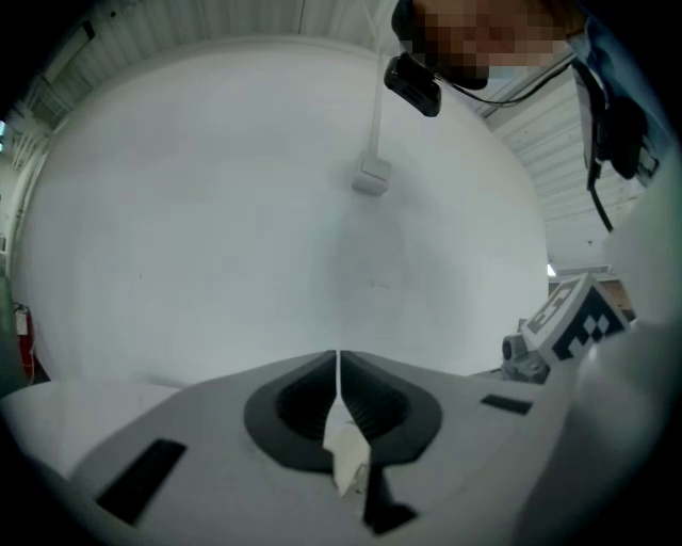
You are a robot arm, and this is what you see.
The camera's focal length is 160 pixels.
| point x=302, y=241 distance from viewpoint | 34 centimetres |
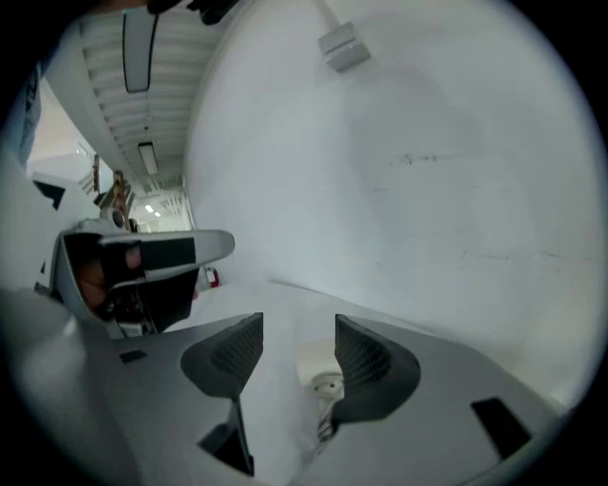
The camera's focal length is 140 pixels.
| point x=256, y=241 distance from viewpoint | 62 centimetres |
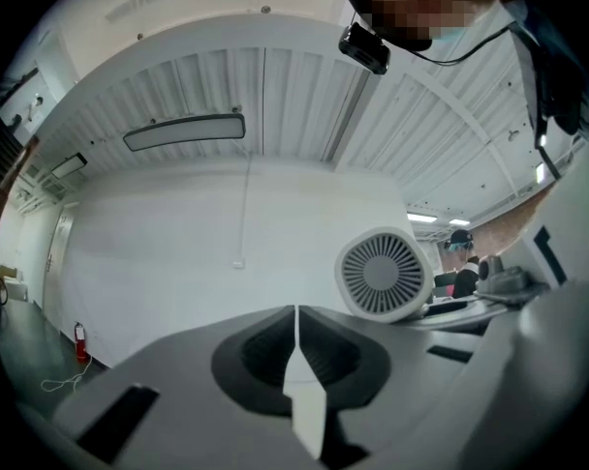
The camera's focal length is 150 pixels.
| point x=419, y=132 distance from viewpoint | 123 centimetres |
